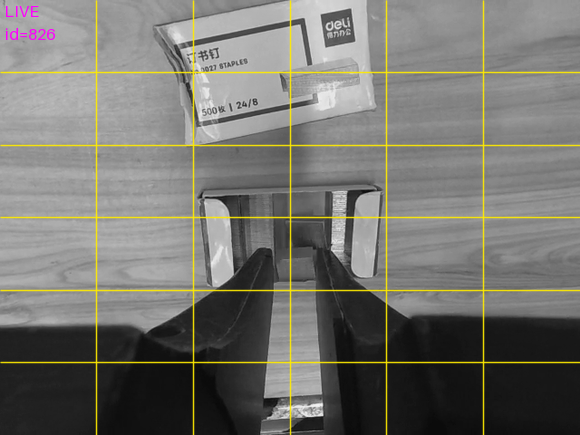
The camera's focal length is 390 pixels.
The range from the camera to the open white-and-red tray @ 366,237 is 15.5 centimetres.
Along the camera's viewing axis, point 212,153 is 14.7 centimetres out.
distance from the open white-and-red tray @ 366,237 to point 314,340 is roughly 6.1 centimetres
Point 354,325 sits 7.7 centimetres from the camera.
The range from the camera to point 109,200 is 15.1 centimetres.
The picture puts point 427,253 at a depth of 17.1 centimetres.
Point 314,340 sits 18.4 centimetres from the camera.
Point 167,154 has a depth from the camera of 14.7 centimetres.
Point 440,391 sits 3.1 centimetres from the camera.
